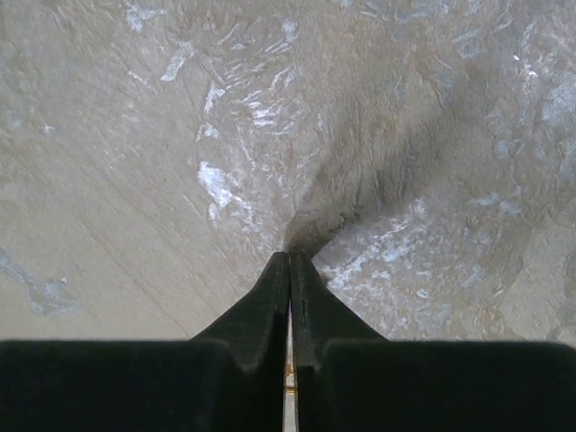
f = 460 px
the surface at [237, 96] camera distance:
12.5 centimeters
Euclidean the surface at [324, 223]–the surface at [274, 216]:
1.6 centimeters
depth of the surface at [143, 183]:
15.0 centimeters
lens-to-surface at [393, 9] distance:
10.3 centimeters
